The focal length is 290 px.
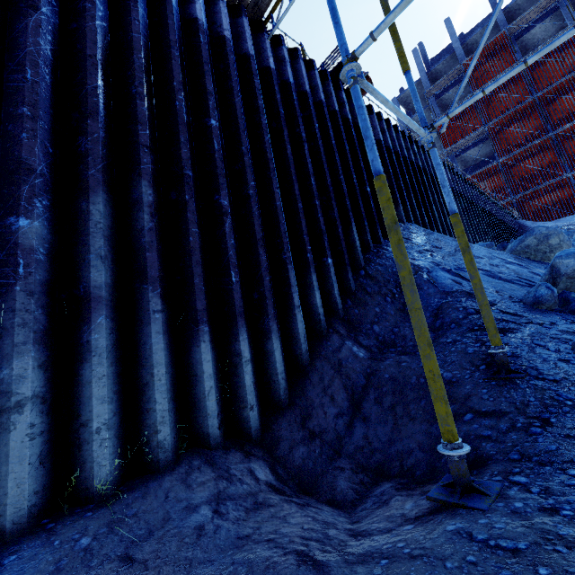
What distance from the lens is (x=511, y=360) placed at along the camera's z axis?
2908 millimetres

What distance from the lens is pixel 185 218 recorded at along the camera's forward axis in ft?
11.5

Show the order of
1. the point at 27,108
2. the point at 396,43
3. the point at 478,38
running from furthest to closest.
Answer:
the point at 478,38
the point at 396,43
the point at 27,108

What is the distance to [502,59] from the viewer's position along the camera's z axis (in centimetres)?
2775

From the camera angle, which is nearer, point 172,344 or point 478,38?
point 172,344

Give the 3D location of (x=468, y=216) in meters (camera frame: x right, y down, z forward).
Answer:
(7.74, -3.05, 12.29)

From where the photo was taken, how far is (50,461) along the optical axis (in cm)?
226

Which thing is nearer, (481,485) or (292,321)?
(481,485)

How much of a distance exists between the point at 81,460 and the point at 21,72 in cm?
367

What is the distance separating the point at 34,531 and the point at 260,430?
6.58 ft

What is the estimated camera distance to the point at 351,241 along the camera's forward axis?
5.86 m

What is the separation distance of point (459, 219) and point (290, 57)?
5915 millimetres

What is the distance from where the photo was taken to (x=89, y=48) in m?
3.31

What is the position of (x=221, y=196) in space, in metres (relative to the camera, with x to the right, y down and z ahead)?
(-0.91, -1.25, 3.95)

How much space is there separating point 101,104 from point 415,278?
5235 mm

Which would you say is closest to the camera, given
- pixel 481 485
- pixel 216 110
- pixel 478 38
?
pixel 481 485

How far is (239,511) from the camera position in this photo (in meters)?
2.06

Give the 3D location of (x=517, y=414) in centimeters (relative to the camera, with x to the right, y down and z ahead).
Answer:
(182, 101, 229)

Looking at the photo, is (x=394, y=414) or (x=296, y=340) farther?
(x=296, y=340)

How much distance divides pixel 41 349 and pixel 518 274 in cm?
724

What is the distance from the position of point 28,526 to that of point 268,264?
3386 millimetres

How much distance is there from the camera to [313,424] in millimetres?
3379

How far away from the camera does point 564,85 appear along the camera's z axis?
961 inches
